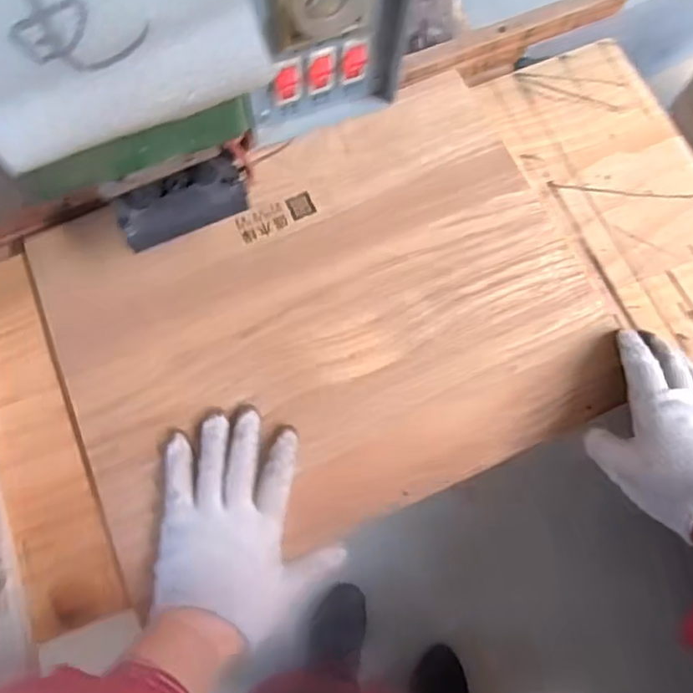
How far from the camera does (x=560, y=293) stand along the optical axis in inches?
20.64

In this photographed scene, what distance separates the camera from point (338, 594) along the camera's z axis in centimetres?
117.1

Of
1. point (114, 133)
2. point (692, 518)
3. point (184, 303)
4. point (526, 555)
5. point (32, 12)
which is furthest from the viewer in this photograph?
point (526, 555)

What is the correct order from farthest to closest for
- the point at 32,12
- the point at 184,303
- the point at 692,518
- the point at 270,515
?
the point at 184,303 → the point at 270,515 → the point at 692,518 → the point at 32,12

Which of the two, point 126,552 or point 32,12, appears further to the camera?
point 126,552

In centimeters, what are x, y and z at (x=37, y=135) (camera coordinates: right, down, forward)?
(-13.1, -8.9, 24.8)

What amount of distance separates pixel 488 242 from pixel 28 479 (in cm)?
43.0

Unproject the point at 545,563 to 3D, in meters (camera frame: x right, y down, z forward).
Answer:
(0.364, 0.397, 1.195)

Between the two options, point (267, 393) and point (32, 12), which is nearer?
point (32, 12)

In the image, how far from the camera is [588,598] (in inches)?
45.89

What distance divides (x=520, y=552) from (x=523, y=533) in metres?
0.034

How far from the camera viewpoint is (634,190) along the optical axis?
55.9 centimetres

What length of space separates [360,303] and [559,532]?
2.824ft

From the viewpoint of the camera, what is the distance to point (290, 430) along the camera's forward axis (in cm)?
48.3

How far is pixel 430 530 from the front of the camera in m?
1.236

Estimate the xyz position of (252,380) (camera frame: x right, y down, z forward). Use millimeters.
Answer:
(-76, 27, 501)

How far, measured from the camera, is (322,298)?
1.714 ft

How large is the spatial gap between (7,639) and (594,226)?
0.568m

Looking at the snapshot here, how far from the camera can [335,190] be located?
21.41 inches

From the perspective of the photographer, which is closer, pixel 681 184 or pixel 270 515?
pixel 270 515

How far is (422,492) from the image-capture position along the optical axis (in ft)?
1.588

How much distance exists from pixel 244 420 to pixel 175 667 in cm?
16.7

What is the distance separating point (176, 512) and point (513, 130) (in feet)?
1.455
